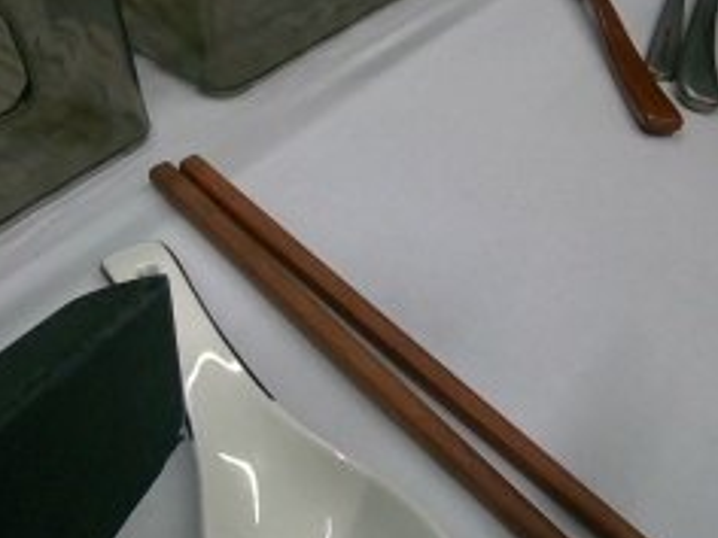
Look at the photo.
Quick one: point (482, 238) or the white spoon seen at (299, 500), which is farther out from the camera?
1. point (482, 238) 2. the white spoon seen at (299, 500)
1
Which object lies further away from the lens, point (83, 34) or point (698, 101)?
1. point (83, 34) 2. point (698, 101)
2
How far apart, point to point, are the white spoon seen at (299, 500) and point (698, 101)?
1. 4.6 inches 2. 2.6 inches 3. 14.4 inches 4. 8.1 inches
4
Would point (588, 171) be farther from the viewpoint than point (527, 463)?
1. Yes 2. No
1
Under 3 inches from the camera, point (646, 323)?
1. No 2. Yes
1
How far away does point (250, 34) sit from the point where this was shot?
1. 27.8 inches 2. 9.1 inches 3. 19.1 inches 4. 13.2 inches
2
